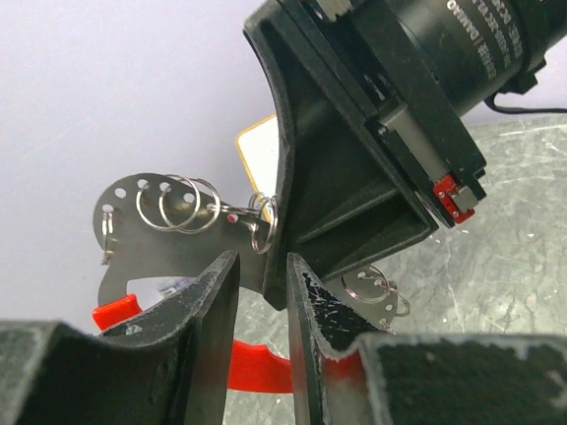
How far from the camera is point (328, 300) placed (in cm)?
9.5

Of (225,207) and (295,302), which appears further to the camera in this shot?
(225,207)

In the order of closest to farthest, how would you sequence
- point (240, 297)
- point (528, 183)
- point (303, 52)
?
1. point (303, 52)
2. point (528, 183)
3. point (240, 297)

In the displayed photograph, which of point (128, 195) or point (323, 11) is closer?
point (323, 11)

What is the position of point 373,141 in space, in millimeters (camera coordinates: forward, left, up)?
(132, -31, 24)

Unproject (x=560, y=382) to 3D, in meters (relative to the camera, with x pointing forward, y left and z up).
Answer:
(0.032, -0.023, -0.014)

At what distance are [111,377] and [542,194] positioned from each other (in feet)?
1.66

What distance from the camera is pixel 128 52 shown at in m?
0.61

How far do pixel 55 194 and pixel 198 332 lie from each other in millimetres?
580

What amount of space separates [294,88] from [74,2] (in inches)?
23.41

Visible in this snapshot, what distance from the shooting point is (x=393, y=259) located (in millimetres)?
468

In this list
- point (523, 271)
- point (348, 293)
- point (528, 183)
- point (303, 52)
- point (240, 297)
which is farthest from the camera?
point (240, 297)

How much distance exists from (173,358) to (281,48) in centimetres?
9.8

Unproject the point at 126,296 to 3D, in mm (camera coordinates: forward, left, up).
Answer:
(169, 70, -37)

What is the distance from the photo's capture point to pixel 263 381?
193 mm

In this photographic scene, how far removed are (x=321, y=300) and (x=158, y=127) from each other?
0.63m

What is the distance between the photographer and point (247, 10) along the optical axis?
0.76 meters

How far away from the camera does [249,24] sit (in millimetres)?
116

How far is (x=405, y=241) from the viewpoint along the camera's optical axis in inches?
5.98

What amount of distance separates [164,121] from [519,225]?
0.55 meters

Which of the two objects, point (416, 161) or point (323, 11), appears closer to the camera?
point (323, 11)

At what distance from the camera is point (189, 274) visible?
0.546ft

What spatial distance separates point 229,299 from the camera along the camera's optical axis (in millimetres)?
124
